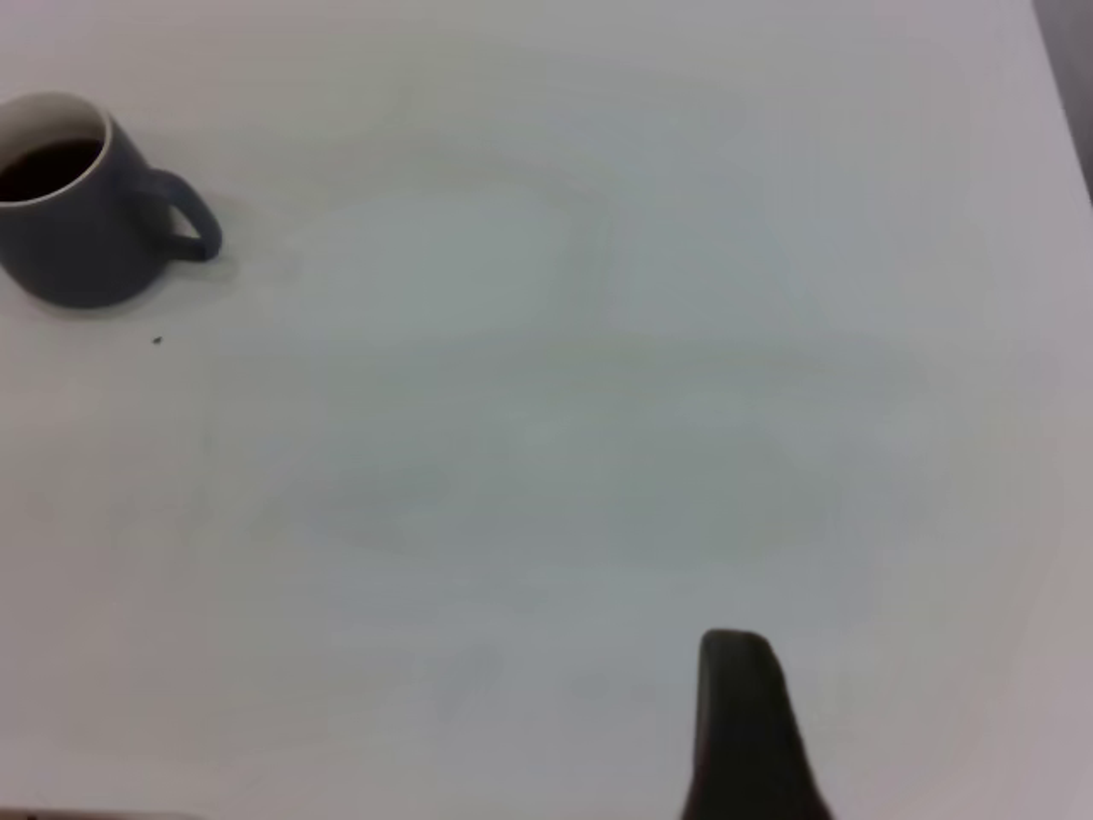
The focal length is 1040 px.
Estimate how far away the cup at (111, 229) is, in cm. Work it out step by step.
Actual span ≈ 9.8 cm
Endpoints: (111, 117), (111, 304)
Apparent span = 304 - 117 = 187 px
Distance = focal length * actual span / apparent span = 1040 * 9.8 / 187 = 54.5 cm
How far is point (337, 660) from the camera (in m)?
0.464
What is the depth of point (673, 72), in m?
0.629
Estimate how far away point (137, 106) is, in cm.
61.5
